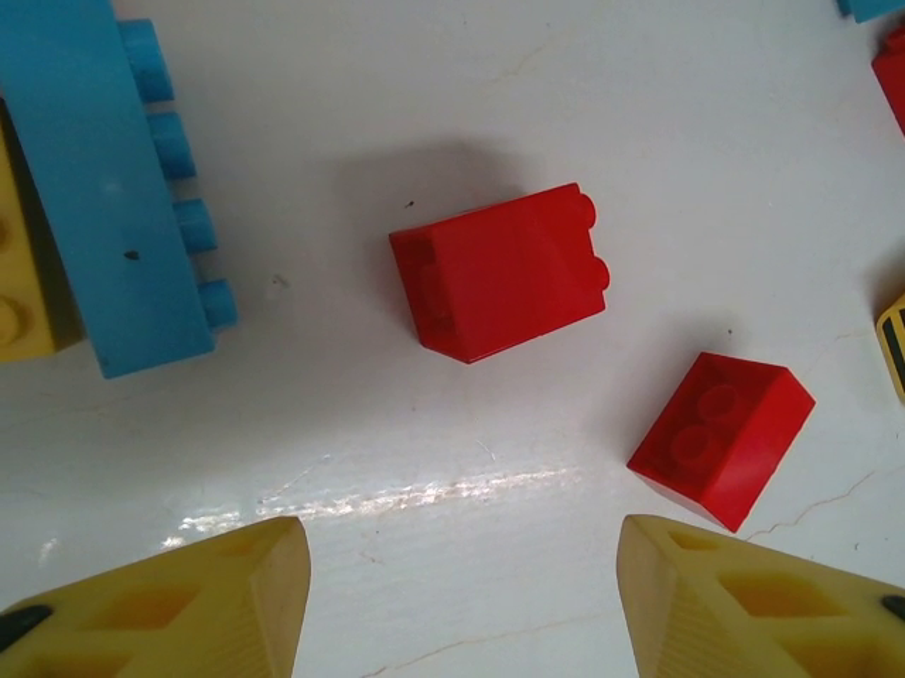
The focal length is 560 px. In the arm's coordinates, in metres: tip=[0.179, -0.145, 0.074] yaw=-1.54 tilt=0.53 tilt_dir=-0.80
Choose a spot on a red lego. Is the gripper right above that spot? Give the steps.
Red lego: at (501, 274)
Where the gripper would land: (371, 449)
Error right in the image ~ 0.022 m
Error up in the image ~ 0.045 m
Image right, in the arm's axes = (cos(yaw), sin(yaw)) = (cos(-1.54), sin(-1.54)) = (0.031, -1.000)
Image up, in the arm's axes = (-sin(yaw), cos(yaw)) = (1.000, 0.031)
Move = error right * image right + error up * image up = 0.022 * (0.031, -1.000) + 0.045 * (1.000, 0.031) = (0.046, -0.021) m
Target = tip + move = (0.179, -0.145) + (0.046, -0.021) = (0.225, -0.166) m
Distance to move = sqrt(0.046**2 + (-0.021)**2) = 0.051 m
Lined up (within 0.02 m)? 0.051 >= 0.02, so no
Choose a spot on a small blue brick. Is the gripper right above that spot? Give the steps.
Small blue brick: at (79, 71)
Where the gripper would land: (371, 449)
Error right in the image ~ -0.055 m
Error up in the image ~ 0.080 m
Image right, in the arm's axes = (cos(yaw), sin(yaw)) = (cos(-1.54), sin(-1.54)) = (0.031, -1.000)
Image up, in the arm's axes = (-sin(yaw), cos(yaw)) = (1.000, 0.031)
Move = error right * image right + error up * image up = -0.055 * (0.031, -1.000) + 0.080 * (1.000, 0.031) = (0.078, 0.057) m
Target = tip + move = (0.179, -0.145) + (0.078, 0.057) = (0.257, -0.088) m
Distance to move = sqrt(0.078**2 + 0.057**2) = 0.097 m
Lined up (within 0.02 m)? 0.097 >= 0.02, so no
